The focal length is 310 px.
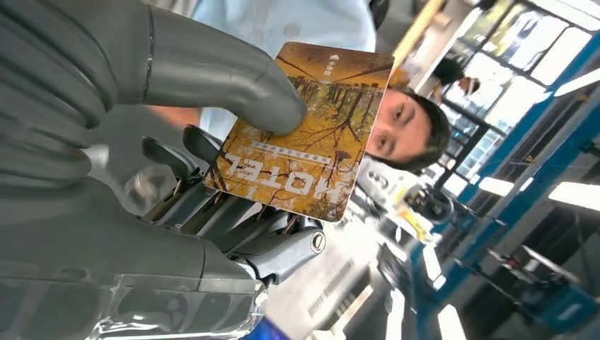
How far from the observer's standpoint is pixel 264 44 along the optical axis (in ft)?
2.308

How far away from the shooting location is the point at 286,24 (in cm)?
68.3

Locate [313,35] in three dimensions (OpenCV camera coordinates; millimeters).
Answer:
(31, -309, 680)

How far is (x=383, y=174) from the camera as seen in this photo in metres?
1.753

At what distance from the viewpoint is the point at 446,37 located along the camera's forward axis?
95.91 inches

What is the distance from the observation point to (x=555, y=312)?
1.473 metres

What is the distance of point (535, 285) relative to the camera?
5.224 feet

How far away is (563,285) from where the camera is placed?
4.877 feet

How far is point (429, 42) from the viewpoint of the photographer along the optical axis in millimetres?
2501

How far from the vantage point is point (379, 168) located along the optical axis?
69.02 inches
